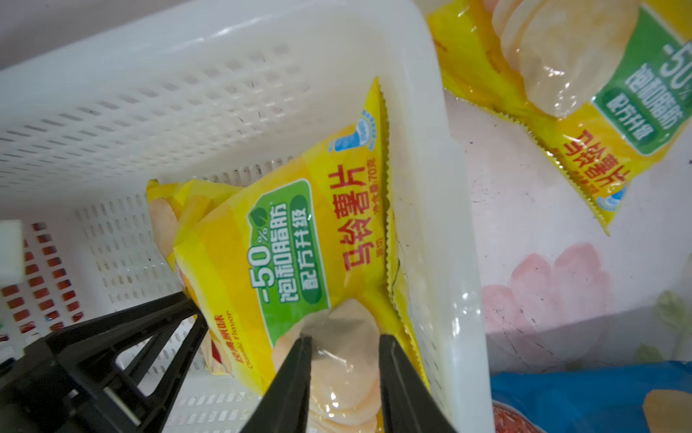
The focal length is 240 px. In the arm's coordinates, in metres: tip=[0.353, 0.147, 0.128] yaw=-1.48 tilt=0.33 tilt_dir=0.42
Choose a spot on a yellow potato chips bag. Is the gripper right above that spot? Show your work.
Yellow potato chips bag: at (582, 69)
Going straight down, the gripper lands at: (358, 255)
Error right in the picture ~ 0.106 m
Error up in the picture ~ 0.109 m
Picture right, in the arm's axes = (cos(yaw), sin(yaw)) = (cos(-1.48), sin(-1.48)) = (0.091, -0.996)
Picture up, in the arm's axes = (-sin(yaw), cos(yaw)) = (0.996, 0.091)
Move = error right * picture right + error up * picture up = 0.106 * (0.091, -0.996) + 0.109 * (0.996, 0.091) = (0.118, -0.096) m
New position = tip + move = (0.353, 0.147) + (0.118, -0.096) = (0.471, 0.051) m
Length of the move = sqrt(0.118**2 + (-0.096)**2) = 0.152 m
Lined up (within 0.02 m)? 0.152 >= 0.02, so no
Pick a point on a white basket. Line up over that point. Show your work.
White basket: at (205, 91)
Going straight down, the gripper lands at: (358, 255)
Error right in the picture ~ -0.070 m
Error up in the picture ~ 0.100 m
Picture right, in the arm's axes = (cos(yaw), sin(yaw)) = (cos(-1.48), sin(-1.48)) = (0.091, -0.996)
Picture up, in the arm's axes = (-sin(yaw), cos(yaw)) = (0.996, 0.091)
Move = error right * picture right + error up * picture up = -0.070 * (0.091, -0.996) + 0.100 * (0.996, 0.091) = (0.093, 0.079) m
New position = tip + move = (0.353, 0.147) + (0.093, 0.079) = (0.446, 0.226) m
Length of the move = sqrt(0.093**2 + 0.079**2) = 0.122 m
Lined up before the move (within 0.02 m)? 0.122 >= 0.02, so no
